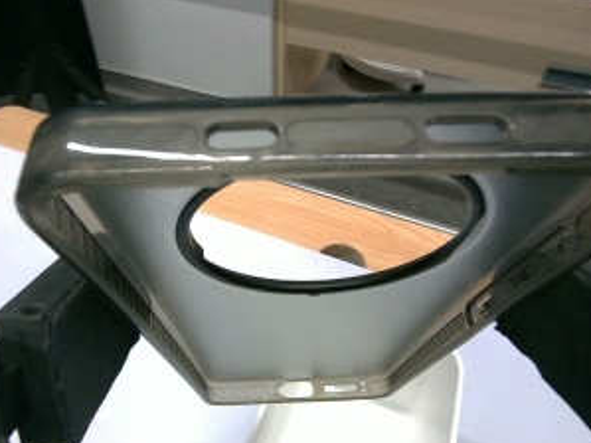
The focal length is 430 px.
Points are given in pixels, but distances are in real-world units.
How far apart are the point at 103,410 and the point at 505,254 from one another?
1.045 feet

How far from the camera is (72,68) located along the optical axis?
139.2 cm

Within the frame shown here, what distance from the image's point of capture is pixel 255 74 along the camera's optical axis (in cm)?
149.7

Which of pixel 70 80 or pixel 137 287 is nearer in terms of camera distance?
pixel 137 287

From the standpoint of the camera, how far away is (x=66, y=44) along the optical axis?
136.6cm

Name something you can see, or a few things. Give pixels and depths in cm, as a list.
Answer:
- translucent grey phone case (337,240): 44.2 cm

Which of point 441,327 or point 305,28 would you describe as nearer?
point 441,327

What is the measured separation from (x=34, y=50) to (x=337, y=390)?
1.531 meters

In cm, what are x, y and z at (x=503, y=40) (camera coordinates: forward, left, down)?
(119.3, -57.0, -49.8)

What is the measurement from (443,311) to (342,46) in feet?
4.585

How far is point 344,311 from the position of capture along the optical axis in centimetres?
8.7

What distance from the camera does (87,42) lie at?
4.494 feet

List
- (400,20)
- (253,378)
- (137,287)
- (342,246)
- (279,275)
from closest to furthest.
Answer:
(137,287) < (253,378) < (279,275) < (342,246) < (400,20)

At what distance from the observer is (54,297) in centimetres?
6.7

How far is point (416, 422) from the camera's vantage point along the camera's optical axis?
0.956 ft

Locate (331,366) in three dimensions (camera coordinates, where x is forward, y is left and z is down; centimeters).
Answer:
(13.5, -1.1, 4.6)

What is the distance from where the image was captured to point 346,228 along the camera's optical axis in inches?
18.08

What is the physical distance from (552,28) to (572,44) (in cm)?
6.8
